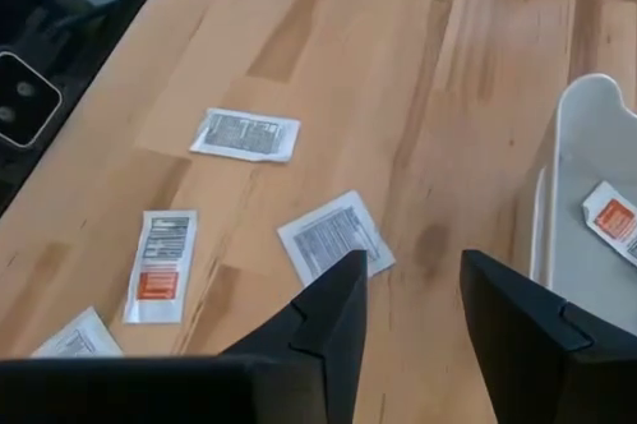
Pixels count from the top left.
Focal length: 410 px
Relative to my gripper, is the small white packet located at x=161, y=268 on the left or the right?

left

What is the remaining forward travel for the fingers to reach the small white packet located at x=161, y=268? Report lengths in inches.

4.0 in

